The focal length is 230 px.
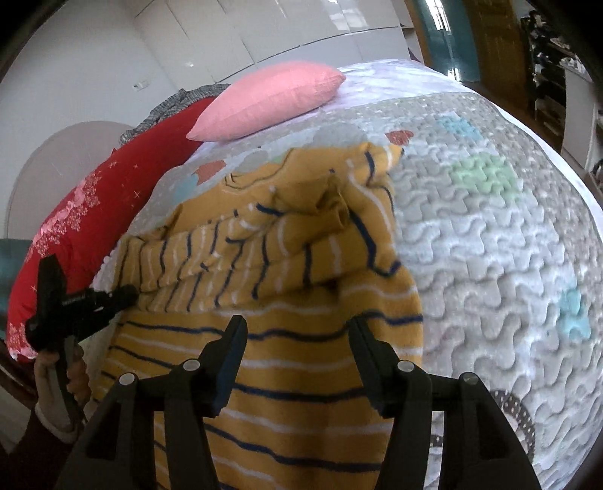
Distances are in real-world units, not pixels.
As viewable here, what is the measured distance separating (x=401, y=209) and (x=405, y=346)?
0.426 feet

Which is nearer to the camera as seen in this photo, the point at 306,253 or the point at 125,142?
the point at 306,253

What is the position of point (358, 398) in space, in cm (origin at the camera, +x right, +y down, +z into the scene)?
(3.3, 7.6, 10.6)

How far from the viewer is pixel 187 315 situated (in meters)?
0.207

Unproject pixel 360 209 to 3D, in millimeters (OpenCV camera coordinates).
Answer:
(47, -37, 165)

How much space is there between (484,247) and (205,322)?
0.796 ft

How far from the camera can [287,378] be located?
0.133 metres

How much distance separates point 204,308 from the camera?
0.658 ft

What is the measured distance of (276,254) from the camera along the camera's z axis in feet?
0.622

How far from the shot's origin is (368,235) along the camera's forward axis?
0.510 ft

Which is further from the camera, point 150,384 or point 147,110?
point 147,110

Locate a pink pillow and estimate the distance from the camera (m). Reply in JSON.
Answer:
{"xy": [271, 98], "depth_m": 0.409}

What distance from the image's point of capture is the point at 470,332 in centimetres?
11.1

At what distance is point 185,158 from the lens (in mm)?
683

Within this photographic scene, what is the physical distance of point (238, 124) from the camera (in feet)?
1.517

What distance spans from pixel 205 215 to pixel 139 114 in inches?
73.78

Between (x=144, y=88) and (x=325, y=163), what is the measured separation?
2174 millimetres

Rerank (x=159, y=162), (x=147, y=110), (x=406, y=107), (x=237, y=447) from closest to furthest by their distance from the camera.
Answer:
(x=237, y=447) → (x=406, y=107) → (x=159, y=162) → (x=147, y=110)
